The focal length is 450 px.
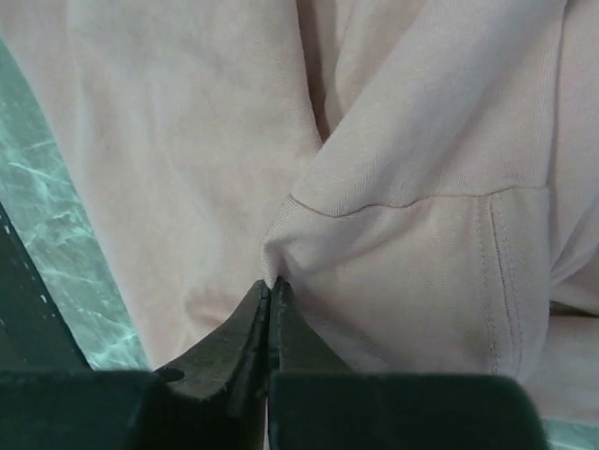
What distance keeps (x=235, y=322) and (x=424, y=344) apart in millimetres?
73

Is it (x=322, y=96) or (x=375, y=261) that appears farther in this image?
(x=322, y=96)

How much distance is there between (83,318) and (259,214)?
187mm

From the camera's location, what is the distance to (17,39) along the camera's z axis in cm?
22.2

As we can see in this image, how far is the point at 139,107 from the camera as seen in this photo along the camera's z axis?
0.653ft

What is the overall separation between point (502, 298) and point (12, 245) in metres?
0.306

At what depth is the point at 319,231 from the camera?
139mm

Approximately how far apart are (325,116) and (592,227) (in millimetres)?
93

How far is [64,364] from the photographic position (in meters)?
0.324

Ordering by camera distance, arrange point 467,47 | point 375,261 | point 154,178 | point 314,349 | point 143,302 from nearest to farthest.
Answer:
1. point 314,349
2. point 467,47
3. point 375,261
4. point 154,178
5. point 143,302

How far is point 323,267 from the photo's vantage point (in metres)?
0.148

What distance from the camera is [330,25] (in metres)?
0.160

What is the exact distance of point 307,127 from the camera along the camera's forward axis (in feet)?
0.519

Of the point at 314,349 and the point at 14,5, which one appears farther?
the point at 14,5

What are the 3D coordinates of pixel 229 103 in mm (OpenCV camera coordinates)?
(-26, -45, 168)

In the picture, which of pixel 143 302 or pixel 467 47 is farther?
pixel 143 302

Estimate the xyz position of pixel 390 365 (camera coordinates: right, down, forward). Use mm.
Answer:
(31, 47, 152)

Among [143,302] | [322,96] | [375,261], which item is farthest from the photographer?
[143,302]

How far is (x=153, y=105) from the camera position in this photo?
0.192 metres

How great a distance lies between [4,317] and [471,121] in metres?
0.356

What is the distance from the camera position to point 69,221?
26.7 cm

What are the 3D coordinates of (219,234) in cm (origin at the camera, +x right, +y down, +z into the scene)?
(-3.4, 0.4, 19.2)

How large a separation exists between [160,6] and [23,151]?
0.151 meters
